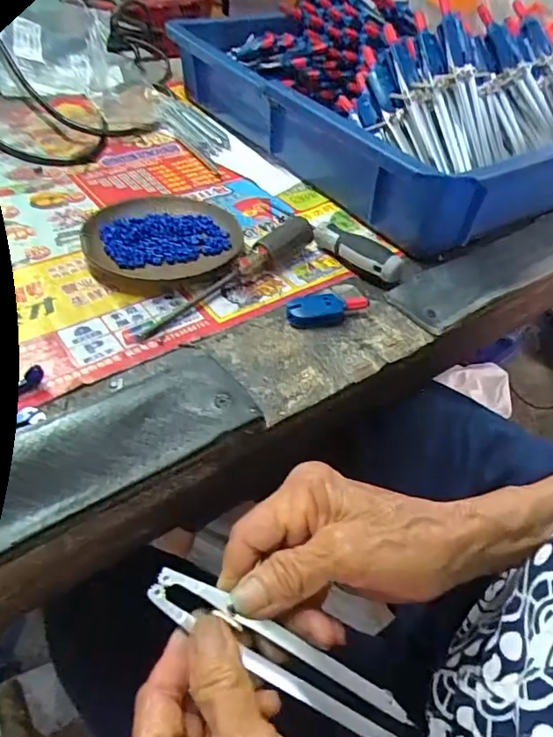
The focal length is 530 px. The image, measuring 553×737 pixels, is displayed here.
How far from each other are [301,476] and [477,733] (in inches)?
4.88

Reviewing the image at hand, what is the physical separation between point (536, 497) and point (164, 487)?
178mm

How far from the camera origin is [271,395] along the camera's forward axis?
1.026 ft

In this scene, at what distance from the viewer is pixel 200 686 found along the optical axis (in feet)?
0.662

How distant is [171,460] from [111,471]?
28mm

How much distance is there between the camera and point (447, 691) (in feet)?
0.836

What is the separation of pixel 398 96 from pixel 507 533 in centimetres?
32.9

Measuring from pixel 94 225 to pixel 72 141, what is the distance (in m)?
0.203

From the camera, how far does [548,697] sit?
0.187 meters

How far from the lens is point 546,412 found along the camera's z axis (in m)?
1.204

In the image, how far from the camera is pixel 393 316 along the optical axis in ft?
1.234

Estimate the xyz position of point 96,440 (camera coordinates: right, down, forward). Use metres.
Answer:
(-0.089, 0.036, 0.265)

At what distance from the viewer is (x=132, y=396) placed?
0.288m

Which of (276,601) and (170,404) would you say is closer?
(276,601)

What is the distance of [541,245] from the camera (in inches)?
17.93

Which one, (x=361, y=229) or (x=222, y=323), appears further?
(x=361, y=229)

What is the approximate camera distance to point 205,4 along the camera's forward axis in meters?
1.167

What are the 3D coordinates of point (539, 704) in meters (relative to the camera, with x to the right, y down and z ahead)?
(0.093, 0.119, 0.189)

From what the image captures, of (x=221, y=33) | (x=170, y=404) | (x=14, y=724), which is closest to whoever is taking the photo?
(x=170, y=404)

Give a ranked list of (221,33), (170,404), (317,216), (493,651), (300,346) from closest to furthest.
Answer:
1. (493,651)
2. (170,404)
3. (300,346)
4. (317,216)
5. (221,33)

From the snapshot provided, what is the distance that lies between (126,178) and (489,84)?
12.92 inches

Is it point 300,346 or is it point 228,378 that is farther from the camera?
point 300,346

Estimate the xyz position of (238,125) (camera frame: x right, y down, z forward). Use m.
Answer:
(-0.044, -0.278, 0.610)
